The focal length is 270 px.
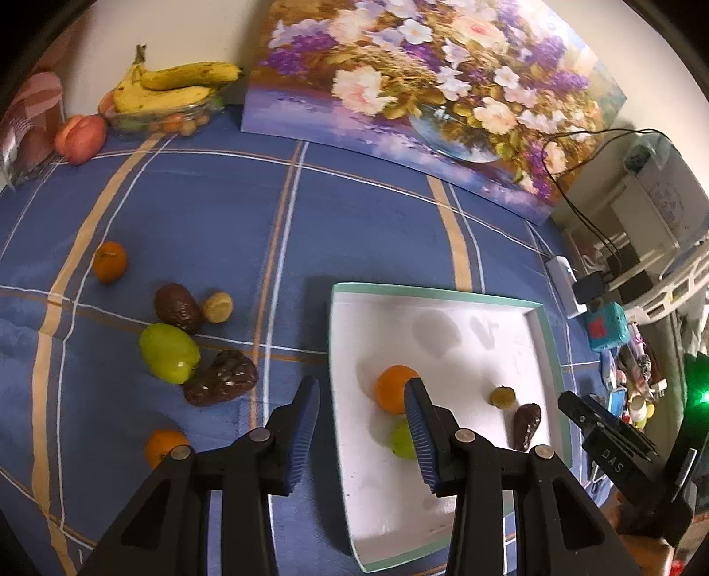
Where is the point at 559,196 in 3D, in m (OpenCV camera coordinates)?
(0.406, -0.233, 0.400)

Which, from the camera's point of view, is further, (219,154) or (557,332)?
(557,332)

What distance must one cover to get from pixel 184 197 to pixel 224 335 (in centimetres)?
16.2

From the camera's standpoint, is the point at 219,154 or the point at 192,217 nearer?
the point at 192,217

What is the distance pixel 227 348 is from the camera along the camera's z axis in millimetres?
192

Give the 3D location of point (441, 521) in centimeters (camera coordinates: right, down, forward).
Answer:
(7.5, 19.1, 18.4)

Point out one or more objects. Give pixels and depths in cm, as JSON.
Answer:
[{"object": "desk", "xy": [200, 213], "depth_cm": 22.5}]

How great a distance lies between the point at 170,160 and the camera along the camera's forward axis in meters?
0.237

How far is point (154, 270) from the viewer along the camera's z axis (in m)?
0.190

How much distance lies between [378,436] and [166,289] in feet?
0.656

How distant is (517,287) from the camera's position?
342mm

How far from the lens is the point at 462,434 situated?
73mm

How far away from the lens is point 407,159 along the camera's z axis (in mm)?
359

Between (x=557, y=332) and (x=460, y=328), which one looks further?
(x=557, y=332)

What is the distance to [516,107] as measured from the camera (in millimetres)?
273

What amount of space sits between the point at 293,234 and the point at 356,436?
0.190 metres

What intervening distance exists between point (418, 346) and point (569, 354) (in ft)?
0.995

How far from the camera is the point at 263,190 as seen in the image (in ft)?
0.856
